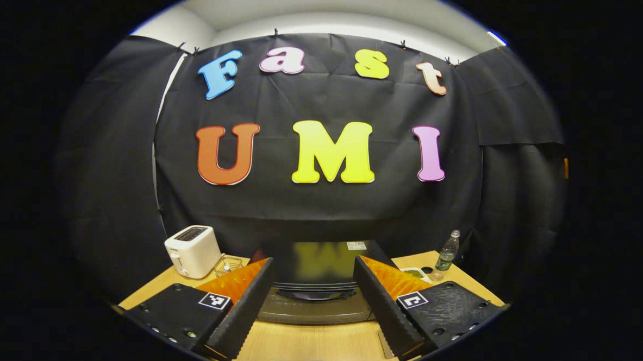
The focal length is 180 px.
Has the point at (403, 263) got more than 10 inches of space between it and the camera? yes
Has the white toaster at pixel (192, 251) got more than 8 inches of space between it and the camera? yes
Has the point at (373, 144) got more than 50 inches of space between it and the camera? no
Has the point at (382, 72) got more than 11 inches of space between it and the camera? yes
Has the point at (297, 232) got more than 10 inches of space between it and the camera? yes
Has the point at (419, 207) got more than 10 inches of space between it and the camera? yes
